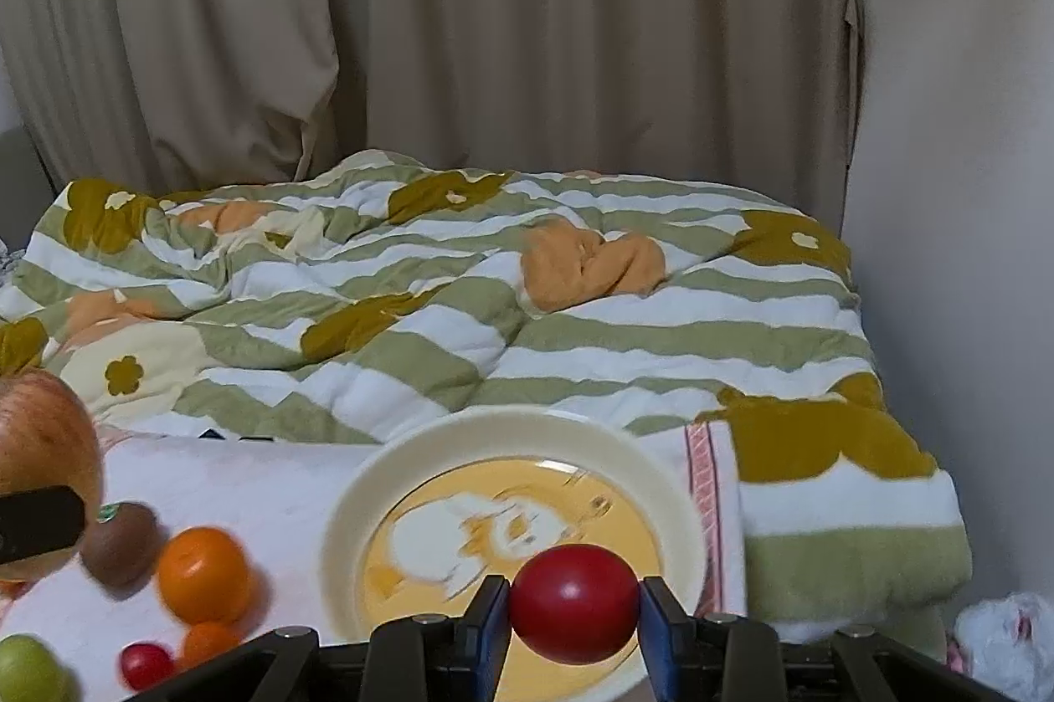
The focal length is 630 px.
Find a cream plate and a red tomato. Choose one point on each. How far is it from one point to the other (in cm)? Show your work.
Cream plate: pixel (479, 489), depth ≈ 36.8 cm
Red tomato: pixel (577, 594), depth ≈ 12.9 cm
Offset across the image ≈ 5.5 cm
Depth offset = 36.8 − 12.9 = 23.9 cm
Total distance = √(offset across the image² + depth offset²) = √(5.5² + 23.9²) = 24.5 cm
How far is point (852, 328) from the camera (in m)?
0.785
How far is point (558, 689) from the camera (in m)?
0.278
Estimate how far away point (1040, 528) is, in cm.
57.1
